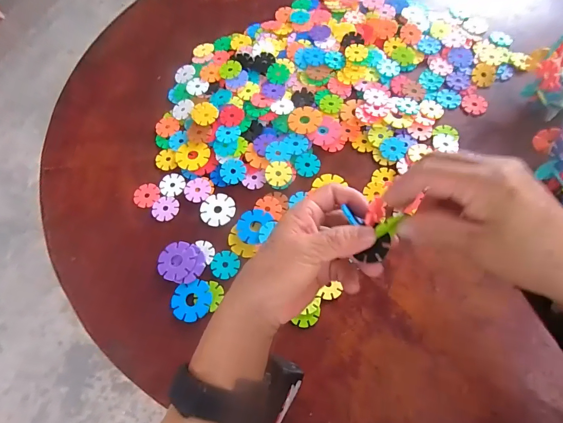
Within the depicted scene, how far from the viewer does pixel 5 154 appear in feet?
3.639

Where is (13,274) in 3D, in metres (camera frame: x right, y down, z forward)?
(-0.723, 0.170, 0.902)

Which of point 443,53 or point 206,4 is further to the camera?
point 206,4

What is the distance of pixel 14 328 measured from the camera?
87.5cm

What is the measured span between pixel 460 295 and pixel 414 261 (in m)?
0.055

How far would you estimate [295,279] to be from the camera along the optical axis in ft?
0.791

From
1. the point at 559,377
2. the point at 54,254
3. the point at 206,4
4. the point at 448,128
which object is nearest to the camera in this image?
the point at 559,377

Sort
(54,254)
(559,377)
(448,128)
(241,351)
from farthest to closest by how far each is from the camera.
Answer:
1. (448,128)
2. (54,254)
3. (559,377)
4. (241,351)

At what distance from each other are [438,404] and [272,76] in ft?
1.395

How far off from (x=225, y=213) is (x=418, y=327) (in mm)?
241

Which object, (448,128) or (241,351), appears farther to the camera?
(448,128)

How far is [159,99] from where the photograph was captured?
1.561ft

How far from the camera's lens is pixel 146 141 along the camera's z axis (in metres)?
0.446

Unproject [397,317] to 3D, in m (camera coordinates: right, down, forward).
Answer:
(0.117, 0.108, 0.341)

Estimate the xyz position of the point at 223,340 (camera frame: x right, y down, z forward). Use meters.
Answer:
(-0.042, 0.093, 0.243)

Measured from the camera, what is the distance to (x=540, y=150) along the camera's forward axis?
37.1 cm

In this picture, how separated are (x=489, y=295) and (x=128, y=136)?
470 millimetres

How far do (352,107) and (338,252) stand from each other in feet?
0.875

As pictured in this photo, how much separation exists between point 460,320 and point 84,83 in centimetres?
57.8

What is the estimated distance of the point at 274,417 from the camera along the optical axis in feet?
0.916

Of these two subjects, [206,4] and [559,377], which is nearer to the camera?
[559,377]

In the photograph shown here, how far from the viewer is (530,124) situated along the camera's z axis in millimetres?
427

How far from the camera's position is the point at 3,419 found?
799 millimetres
